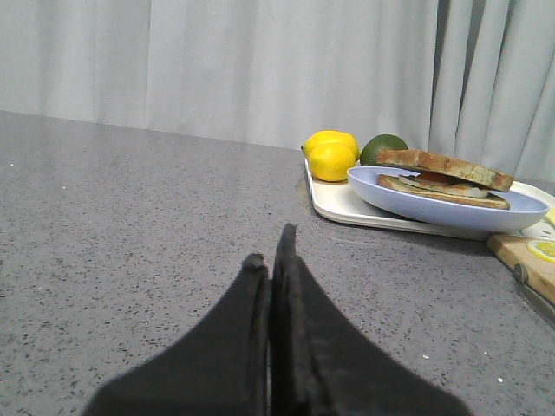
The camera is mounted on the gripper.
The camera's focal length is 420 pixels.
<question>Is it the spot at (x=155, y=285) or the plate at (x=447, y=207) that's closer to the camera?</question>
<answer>Looks like the spot at (x=155, y=285).</answer>
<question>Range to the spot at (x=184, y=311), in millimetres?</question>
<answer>Roughly 282 millimetres from the viewpoint.</answer>
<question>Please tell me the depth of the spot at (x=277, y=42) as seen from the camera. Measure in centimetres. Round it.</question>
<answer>Looks like 74 centimetres.</answer>
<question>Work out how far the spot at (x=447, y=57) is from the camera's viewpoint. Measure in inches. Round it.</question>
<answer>Its depth is about 29 inches.</answer>
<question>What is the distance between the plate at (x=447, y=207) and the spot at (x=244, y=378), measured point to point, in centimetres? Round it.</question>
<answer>I get 40 centimetres.</answer>
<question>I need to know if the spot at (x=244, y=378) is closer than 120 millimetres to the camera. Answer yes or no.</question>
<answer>Yes.</answer>
